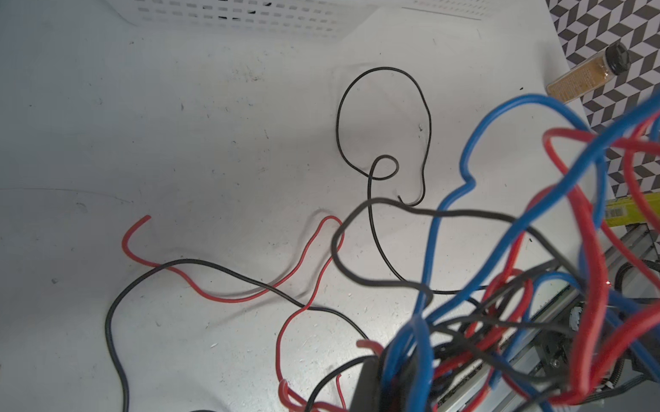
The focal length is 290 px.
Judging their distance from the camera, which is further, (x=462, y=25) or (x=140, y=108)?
(x=462, y=25)

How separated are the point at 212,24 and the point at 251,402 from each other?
1.005 feet

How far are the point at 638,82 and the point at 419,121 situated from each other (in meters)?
0.46

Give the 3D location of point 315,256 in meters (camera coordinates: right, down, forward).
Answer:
(-0.011, 0.047, 0.284)

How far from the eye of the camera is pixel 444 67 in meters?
0.39

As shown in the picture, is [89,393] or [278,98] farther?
[278,98]

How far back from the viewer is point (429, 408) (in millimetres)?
64

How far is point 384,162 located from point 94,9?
0.901 feet

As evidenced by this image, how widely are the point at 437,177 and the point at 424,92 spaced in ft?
0.35

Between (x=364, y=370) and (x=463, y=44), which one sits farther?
(x=463, y=44)

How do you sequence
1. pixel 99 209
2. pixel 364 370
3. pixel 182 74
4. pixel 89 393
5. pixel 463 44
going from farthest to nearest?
pixel 463 44 > pixel 182 74 > pixel 99 209 > pixel 89 393 > pixel 364 370

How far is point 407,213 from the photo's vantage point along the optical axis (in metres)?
0.32

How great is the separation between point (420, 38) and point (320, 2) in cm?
19.3

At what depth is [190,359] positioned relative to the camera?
241mm

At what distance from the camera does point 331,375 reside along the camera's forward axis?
0.847ft

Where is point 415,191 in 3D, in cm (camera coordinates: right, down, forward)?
(10.6, -1.5, 33.2)

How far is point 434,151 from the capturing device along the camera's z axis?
0.35 m

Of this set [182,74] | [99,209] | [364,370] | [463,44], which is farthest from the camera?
[463,44]

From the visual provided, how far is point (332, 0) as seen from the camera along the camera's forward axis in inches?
9.11

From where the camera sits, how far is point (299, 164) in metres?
0.30

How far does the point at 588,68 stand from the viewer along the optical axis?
1.252 ft

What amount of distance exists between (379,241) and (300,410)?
6.31 inches

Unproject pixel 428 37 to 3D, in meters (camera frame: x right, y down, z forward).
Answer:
(0.140, -0.219, 0.384)
